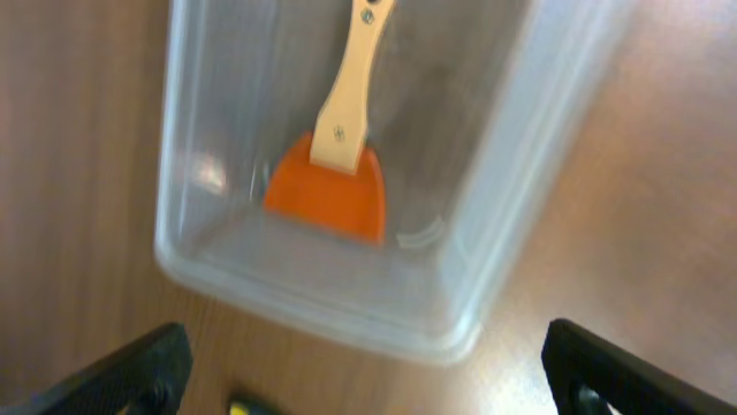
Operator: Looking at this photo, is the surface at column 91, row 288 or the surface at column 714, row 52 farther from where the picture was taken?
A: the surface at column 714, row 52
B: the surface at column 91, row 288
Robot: B
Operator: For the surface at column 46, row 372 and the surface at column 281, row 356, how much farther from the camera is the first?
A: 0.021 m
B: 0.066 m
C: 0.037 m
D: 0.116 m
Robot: B
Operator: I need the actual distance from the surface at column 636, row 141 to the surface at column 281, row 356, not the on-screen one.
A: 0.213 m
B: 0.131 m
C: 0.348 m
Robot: C
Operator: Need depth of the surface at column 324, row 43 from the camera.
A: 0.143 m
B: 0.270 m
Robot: B
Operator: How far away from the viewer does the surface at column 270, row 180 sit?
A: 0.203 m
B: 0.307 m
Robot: B
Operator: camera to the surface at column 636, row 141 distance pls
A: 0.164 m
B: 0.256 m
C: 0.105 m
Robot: B
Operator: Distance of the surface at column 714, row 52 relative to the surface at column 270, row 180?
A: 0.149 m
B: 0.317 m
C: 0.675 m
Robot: B
